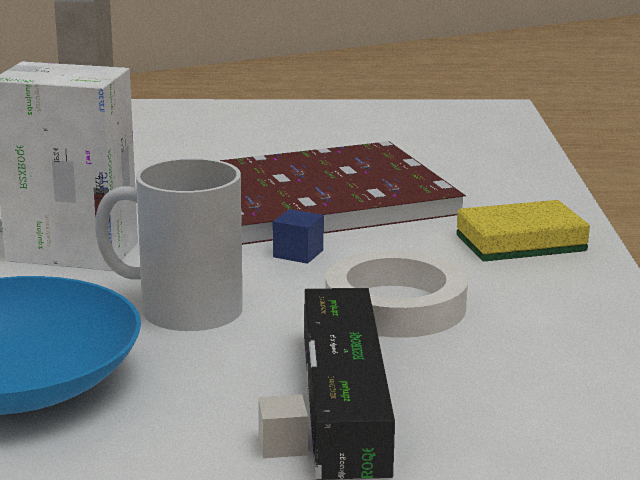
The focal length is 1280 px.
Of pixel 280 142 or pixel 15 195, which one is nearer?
pixel 15 195

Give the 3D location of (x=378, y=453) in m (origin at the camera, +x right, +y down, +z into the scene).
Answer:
(0.034, 0.125, 0.753)

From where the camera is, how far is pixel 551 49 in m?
4.883

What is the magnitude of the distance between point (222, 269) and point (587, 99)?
11.429ft

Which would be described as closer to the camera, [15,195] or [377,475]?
[377,475]

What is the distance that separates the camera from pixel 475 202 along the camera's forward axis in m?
1.194

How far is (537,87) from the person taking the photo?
4378mm

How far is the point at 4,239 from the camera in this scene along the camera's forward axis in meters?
1.048

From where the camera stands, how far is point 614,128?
394.7 cm

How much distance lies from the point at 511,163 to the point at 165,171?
0.459m

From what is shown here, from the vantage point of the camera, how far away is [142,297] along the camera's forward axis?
0.958 metres

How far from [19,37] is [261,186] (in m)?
3.301

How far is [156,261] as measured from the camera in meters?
0.926

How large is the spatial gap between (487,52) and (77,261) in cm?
394.4

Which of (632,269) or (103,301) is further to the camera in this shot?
(632,269)

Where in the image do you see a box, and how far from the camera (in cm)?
(65,162), 101.1 cm

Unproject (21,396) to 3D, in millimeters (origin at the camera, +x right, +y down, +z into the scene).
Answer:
(-181, 95, 778)

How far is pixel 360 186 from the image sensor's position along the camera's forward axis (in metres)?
1.178
